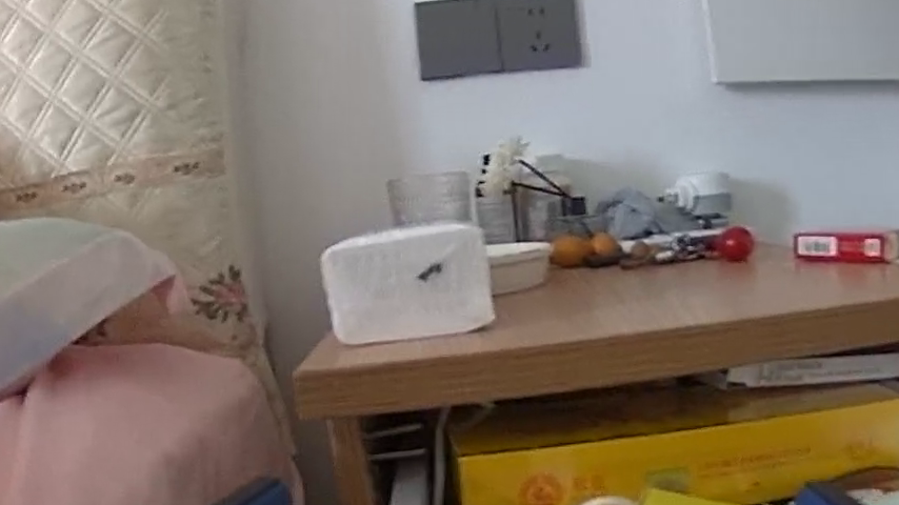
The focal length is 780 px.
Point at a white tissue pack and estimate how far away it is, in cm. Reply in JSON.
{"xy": [408, 282], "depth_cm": 41.0}
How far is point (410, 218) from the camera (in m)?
0.686
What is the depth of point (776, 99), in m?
0.830
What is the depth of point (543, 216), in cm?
76.5
